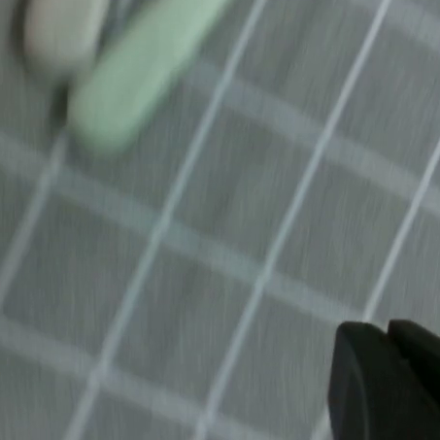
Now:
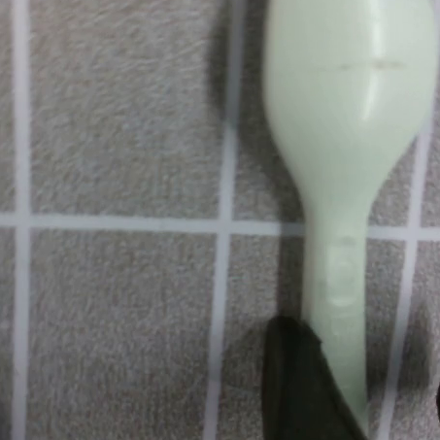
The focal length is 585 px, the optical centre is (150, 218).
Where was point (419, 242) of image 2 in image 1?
[391, 32]
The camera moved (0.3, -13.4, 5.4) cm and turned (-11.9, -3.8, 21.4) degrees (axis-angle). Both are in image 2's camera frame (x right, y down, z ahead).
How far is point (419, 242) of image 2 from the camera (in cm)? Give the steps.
In image 1: (391, 32)
Lens distortion: small
With the camera's turn undone = (391, 32) rotated by (11.9, 3.8, -21.4) degrees = (345, -216)
Disparity in y = -216 - 242 = -458 px
Pixels from centre = -216 - 218 = -434 px
Depth = (focal length * move down - pixels from centre * move ahead) / disparity = (585 * (-13.4) - (-434) * 5.4) / (-458) = (-7839 - (-2343.6)) / (-458) = -5495.4 / (-458) = 12.0 cm
